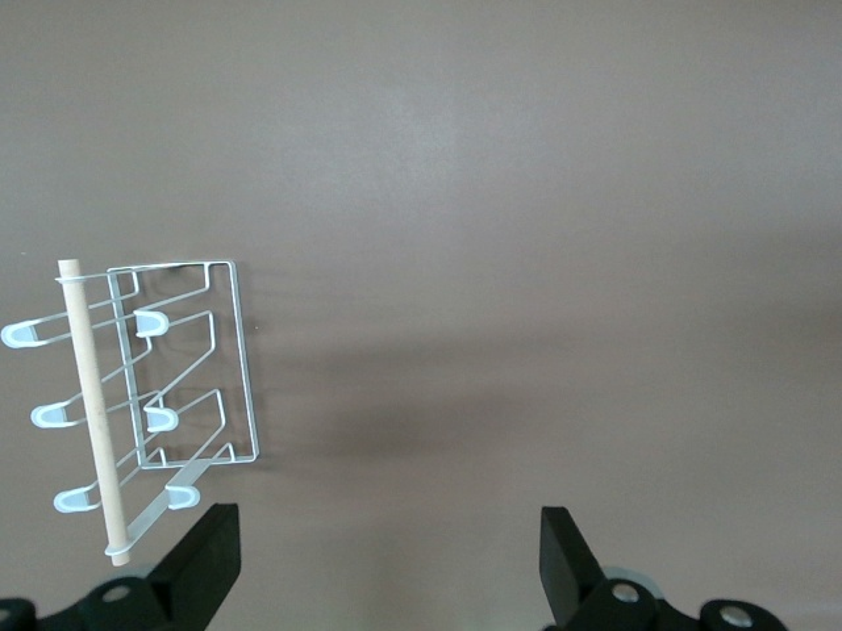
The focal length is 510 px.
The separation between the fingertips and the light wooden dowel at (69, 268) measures 0.340 meters.
